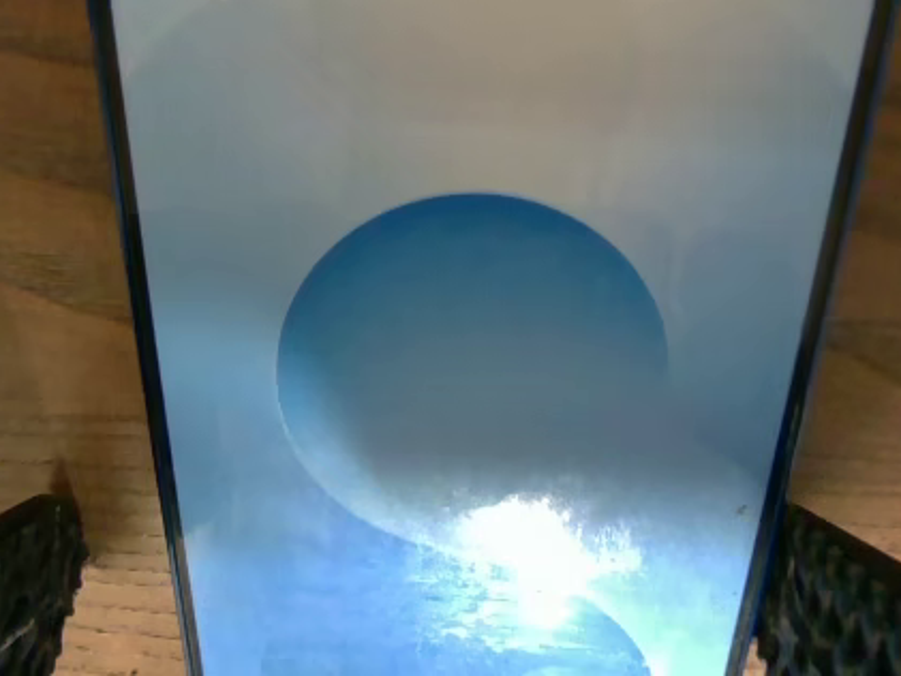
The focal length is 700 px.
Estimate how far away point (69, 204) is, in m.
0.081
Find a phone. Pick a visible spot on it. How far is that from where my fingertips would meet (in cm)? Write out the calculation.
Where the fingertips would meet: at (412, 537), depth ≈ 9.5 cm
Phone: at (489, 123), depth ≈ 7.0 cm
Forward = object depth − fingertip depth = 7.0 − 9.5 = -2.5 cm
Right of the fingertips ≈ 0.8 cm
Down from the fingertips ≈ -5.1 cm
Distance = √(forward² + right² + down²) = √((-2.5)² + 0.8² + (-5.1)²) = 5.7 cm
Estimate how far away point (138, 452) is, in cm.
9.3
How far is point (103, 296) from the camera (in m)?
0.085
